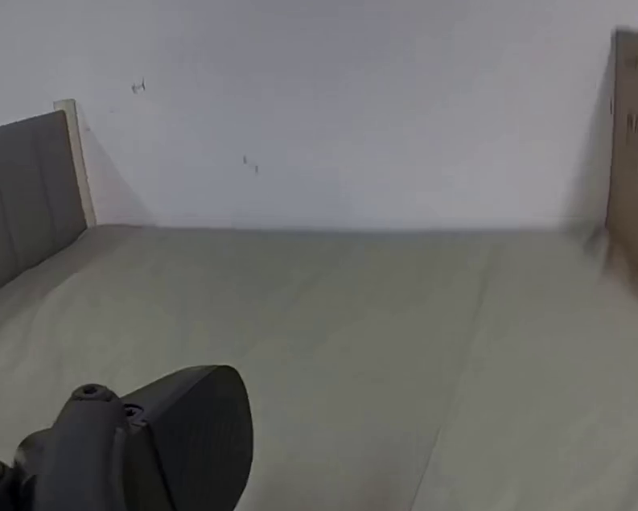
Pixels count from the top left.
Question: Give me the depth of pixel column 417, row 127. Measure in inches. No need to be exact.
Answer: 41 inches

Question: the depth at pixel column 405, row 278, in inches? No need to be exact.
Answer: 36 inches

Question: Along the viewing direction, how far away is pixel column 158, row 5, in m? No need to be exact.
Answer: 1.08 metres

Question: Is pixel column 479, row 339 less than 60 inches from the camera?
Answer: yes

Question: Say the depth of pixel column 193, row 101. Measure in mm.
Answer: 1163 millimetres

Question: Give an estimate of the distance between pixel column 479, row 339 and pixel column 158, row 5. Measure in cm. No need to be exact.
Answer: 112 centimetres

